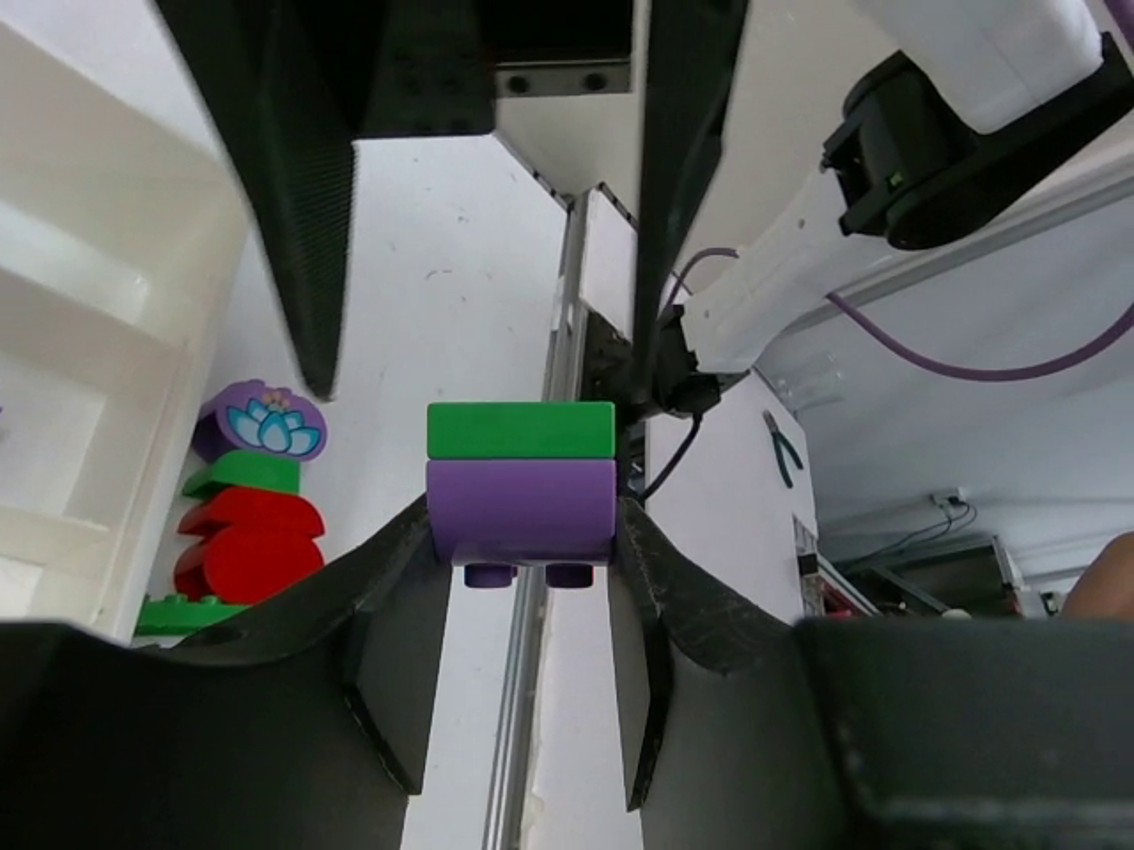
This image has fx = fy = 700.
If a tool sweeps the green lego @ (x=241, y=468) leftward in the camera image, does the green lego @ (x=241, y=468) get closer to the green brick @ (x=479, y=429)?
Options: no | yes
no

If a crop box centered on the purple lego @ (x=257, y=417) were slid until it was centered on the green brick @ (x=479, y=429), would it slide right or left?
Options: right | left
right

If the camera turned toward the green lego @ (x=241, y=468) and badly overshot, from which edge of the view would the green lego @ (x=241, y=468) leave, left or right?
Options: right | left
right

